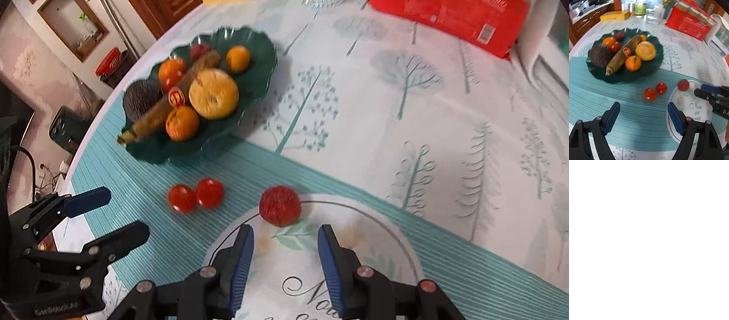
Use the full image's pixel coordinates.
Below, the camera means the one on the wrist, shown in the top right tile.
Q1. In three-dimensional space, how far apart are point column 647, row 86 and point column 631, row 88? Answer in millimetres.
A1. ~42 millimetres

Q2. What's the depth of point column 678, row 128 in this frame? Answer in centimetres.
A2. The camera is 7.1 centimetres from point column 678, row 128.

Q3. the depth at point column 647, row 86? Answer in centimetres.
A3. The depth is 19.0 centimetres.

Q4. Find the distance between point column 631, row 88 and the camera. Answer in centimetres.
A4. 18.0 centimetres, roughly.

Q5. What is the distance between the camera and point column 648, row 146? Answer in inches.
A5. That's 5.0 inches.

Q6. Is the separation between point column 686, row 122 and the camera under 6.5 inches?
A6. yes

